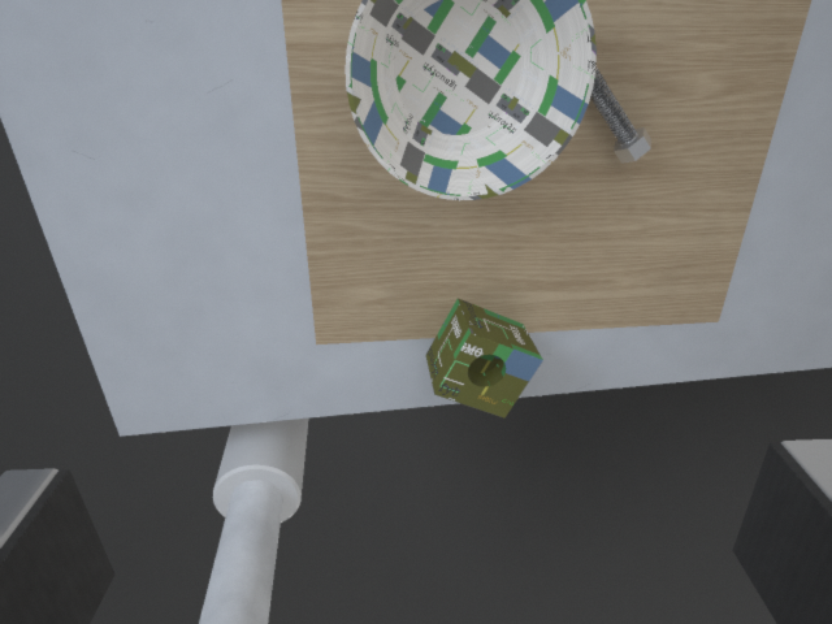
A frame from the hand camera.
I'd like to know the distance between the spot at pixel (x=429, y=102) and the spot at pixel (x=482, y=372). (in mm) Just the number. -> 236
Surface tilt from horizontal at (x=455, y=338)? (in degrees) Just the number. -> 90
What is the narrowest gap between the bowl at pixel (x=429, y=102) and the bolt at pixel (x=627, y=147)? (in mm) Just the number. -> 29
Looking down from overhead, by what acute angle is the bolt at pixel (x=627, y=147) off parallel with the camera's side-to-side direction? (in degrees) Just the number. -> 50
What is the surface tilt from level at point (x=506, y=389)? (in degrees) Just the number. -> 0
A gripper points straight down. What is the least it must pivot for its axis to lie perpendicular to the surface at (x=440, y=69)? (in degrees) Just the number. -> 0
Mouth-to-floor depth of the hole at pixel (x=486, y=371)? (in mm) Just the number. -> 22
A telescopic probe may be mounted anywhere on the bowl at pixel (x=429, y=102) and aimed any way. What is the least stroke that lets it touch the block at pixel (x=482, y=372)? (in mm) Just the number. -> 111
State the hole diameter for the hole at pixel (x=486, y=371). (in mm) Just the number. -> 34
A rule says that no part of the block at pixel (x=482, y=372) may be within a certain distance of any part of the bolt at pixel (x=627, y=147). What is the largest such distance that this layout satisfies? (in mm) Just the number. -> 169
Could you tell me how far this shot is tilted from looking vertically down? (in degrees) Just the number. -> 29
